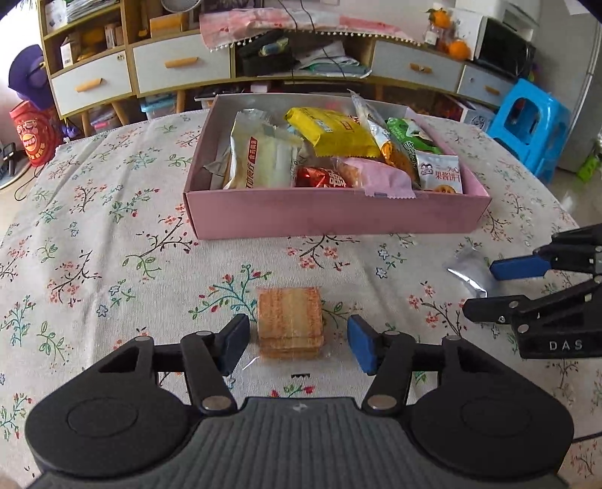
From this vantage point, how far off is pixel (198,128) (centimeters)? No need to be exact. 31 centimeters.
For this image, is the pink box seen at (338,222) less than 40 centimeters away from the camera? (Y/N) Y.
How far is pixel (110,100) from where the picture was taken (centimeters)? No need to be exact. 78 centimeters.
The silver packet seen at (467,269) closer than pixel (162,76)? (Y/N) Y.
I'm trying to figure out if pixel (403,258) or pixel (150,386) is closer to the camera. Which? Pixel (150,386).
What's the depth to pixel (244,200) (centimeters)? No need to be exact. 18 centimeters.
